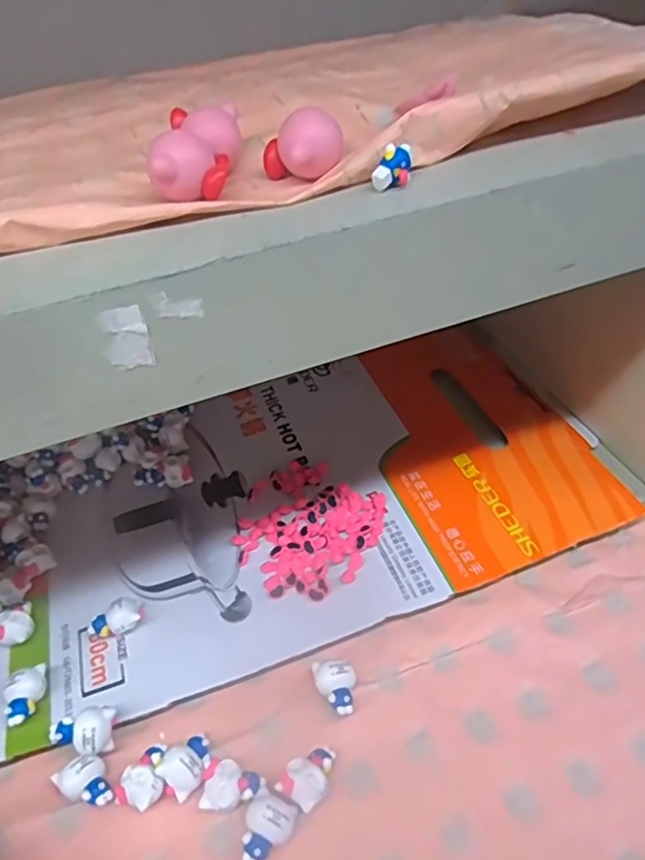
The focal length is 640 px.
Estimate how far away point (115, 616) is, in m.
0.419
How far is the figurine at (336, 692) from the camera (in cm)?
39.1
